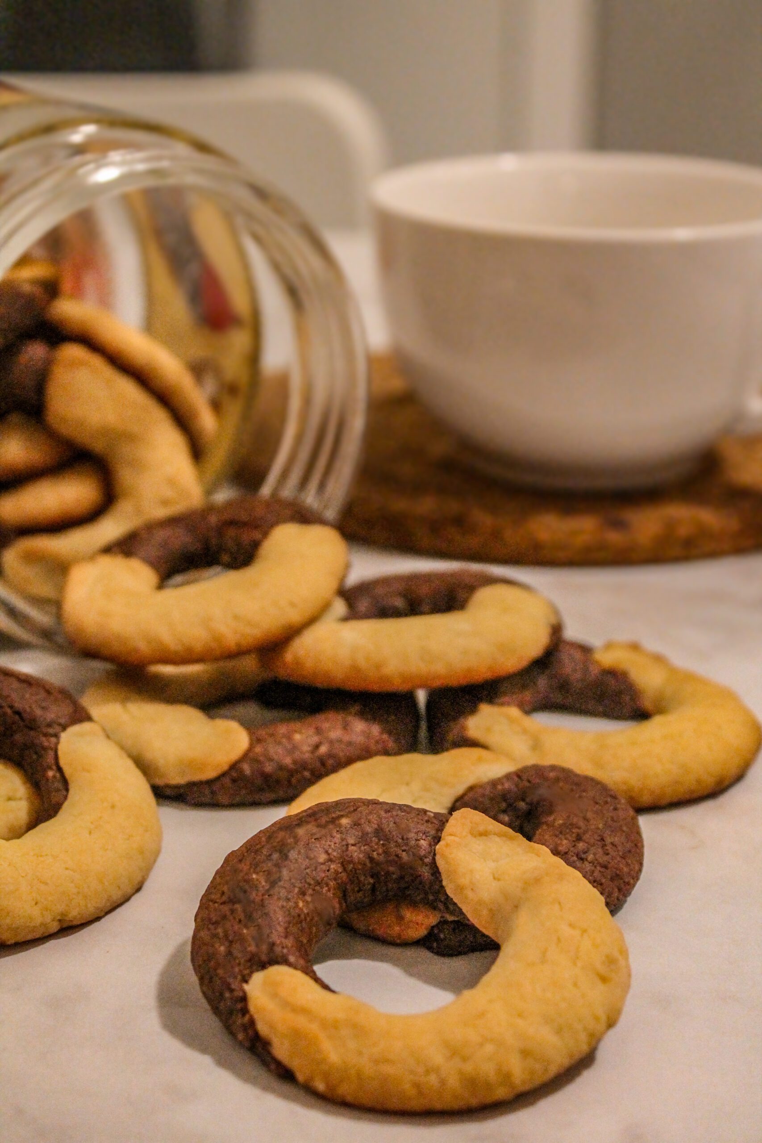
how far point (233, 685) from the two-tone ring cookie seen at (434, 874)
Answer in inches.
3.5

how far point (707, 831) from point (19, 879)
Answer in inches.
4.7

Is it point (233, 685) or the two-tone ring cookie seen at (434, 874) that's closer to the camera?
two-tone ring cookie seen at (434, 874)

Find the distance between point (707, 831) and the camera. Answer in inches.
13.0

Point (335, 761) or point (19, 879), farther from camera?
point (335, 761)

